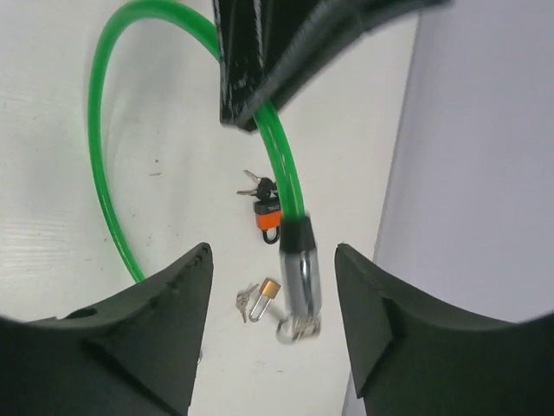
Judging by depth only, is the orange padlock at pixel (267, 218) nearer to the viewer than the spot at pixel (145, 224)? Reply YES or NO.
NO
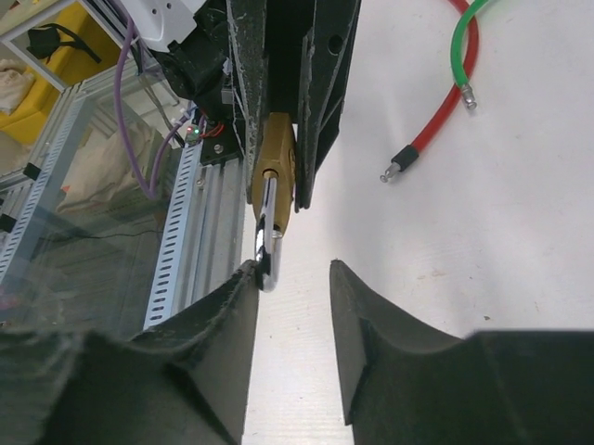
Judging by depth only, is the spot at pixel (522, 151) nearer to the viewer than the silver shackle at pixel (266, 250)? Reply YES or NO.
NO
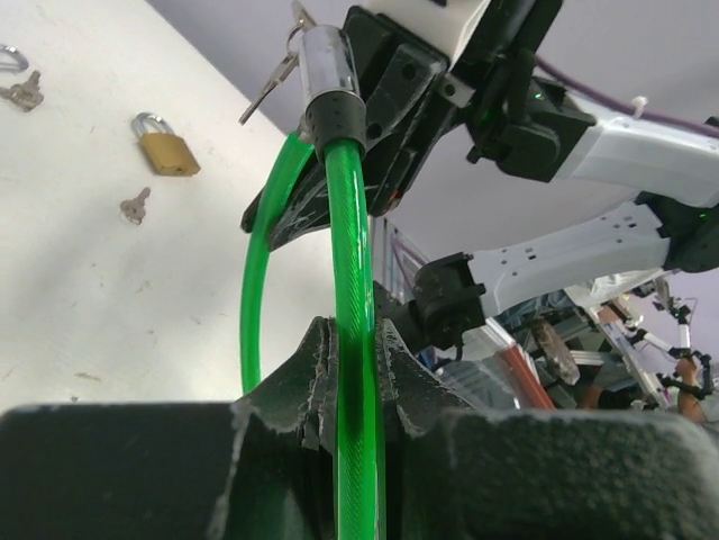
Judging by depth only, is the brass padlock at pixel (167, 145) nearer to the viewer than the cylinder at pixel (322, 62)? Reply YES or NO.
NO
